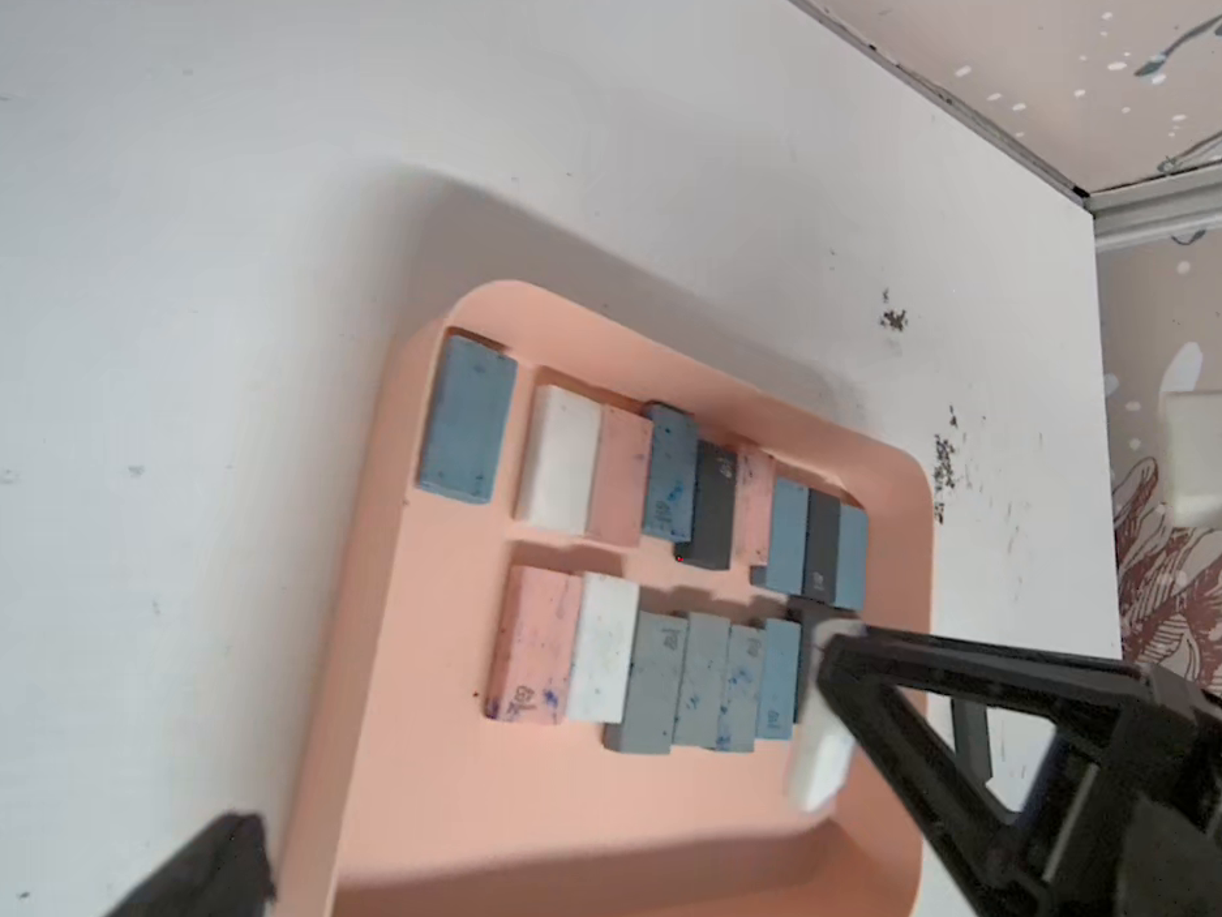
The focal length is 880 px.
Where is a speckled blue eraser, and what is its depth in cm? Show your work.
Location: (472, 378)
Endpoints: (451, 498), (482, 343)
Apparent size = sqrt((482 - 451)^2 + (498 - 343)^2) = 158 px
Physical size: about 4.6 cm
Distance from the camera = focal length * physical size / apparent size = 880 * 4.6 / 158 = 25.6 cm
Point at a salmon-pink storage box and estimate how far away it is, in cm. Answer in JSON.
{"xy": [524, 883], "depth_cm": 28.0}
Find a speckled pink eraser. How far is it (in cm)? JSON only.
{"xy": [541, 601], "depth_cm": 28.3}
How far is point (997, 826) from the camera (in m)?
0.224
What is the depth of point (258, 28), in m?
0.249
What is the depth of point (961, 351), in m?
0.545
